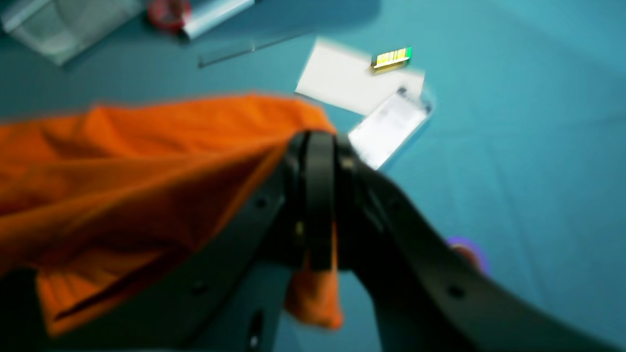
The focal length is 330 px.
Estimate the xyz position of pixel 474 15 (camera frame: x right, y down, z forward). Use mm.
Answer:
(234, -233, 457)

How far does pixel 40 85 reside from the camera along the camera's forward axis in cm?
34.8

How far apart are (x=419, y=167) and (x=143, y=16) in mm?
369

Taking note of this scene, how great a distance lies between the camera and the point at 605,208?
1.150 feet

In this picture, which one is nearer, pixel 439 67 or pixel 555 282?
pixel 555 282

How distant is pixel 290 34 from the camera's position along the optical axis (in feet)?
1.332

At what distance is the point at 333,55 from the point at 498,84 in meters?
0.216

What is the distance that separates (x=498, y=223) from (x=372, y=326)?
0.553 ft

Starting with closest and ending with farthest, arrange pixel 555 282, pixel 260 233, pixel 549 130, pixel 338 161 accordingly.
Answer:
pixel 260 233, pixel 338 161, pixel 555 282, pixel 549 130

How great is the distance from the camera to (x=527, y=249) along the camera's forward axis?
322mm

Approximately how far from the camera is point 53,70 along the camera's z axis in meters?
0.356

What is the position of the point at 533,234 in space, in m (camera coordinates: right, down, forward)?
(0.230, 0.061, 0.329)

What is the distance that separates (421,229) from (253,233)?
0.122 feet

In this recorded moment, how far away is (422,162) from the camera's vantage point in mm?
351

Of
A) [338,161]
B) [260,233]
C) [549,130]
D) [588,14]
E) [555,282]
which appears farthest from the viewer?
[588,14]

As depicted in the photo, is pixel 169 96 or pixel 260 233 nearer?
pixel 260 233

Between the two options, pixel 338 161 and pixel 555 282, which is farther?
pixel 555 282

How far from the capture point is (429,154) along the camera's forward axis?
35.5 cm

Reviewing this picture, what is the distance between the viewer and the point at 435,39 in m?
0.429

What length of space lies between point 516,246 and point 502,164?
9.4 centimetres

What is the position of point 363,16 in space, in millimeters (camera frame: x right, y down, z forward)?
(68, -214, 432)

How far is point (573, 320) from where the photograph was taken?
29.8 centimetres

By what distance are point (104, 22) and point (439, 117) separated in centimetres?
40.8
